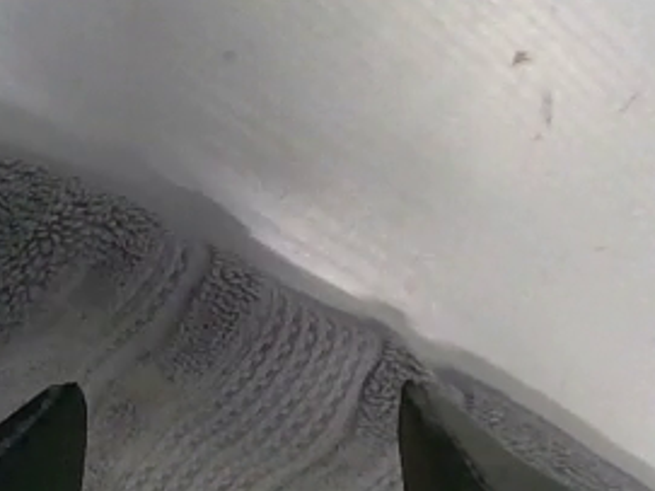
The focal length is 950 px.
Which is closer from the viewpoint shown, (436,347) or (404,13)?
(404,13)

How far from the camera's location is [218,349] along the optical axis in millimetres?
185

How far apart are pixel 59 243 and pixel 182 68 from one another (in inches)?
1.51

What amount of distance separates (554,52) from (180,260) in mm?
82

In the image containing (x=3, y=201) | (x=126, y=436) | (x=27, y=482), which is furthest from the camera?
(x=126, y=436)

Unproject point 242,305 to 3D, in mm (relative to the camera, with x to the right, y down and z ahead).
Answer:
(-17, 12, 184)

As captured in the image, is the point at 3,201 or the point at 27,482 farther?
the point at 3,201

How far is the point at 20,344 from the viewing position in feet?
0.56

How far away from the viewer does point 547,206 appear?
0.19m

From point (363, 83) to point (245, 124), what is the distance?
23 mm

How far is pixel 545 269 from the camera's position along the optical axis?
0.20m

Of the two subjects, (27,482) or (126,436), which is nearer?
(27,482)

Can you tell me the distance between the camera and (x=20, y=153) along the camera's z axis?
16.7 cm

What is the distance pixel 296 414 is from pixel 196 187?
2.02 inches

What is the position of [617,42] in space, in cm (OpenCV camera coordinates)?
(5.6, -3.9, 18.3)

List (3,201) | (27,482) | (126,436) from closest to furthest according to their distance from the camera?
(27,482), (3,201), (126,436)

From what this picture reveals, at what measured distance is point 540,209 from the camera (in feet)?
0.64

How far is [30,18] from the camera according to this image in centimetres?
15.9

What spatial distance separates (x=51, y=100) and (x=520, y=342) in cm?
11.0

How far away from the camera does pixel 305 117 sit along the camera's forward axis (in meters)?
0.18

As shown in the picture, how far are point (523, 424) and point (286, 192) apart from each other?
0.263 ft

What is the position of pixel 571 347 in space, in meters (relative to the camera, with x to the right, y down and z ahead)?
(0.054, 0.022, 0.209)

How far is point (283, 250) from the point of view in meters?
0.18
